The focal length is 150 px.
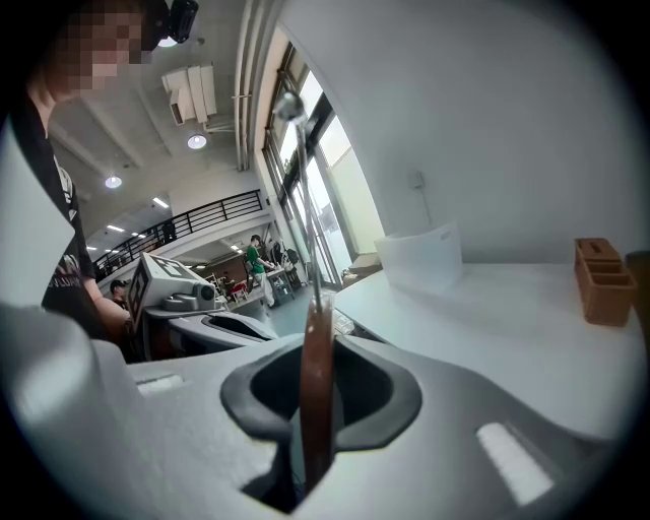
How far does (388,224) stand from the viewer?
1.168 metres

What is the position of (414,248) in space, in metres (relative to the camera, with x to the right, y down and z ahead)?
(0.347, -0.036, 0.551)

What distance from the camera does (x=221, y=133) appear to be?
12.083 ft

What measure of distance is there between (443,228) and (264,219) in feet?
17.790

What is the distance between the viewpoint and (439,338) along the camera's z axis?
1.078 ft

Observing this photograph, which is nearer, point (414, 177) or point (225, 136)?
point (414, 177)

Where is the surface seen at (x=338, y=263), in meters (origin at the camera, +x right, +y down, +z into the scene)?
(0.235, 0.115, 2.873)

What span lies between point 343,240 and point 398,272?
1649 mm

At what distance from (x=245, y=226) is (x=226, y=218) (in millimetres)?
735

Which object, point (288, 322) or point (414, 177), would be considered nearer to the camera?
point (414, 177)

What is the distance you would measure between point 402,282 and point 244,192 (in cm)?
584.3

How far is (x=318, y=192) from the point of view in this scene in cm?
253.3

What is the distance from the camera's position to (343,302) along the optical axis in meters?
0.805

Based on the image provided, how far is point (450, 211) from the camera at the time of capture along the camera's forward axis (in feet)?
2.395

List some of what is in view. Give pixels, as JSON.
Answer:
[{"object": "hanger", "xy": [315, 376]}]

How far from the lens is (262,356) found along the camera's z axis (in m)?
0.068

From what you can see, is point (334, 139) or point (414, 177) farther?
point (334, 139)

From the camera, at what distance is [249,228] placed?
16.154 feet
